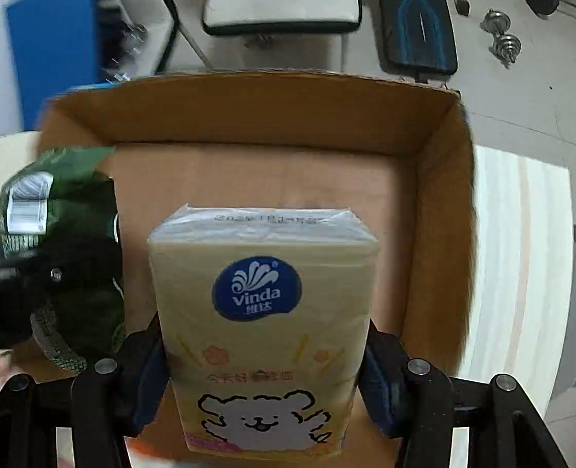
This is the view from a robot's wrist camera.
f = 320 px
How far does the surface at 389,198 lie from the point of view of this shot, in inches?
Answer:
about 10.6 inches
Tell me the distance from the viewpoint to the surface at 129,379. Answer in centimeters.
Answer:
about 6.8 centimeters
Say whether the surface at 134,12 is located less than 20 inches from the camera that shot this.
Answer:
nope
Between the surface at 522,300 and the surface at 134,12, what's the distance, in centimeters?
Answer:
about 106.5 centimeters
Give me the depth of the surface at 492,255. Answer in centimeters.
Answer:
about 25.8 centimeters
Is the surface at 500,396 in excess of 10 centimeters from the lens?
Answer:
nope
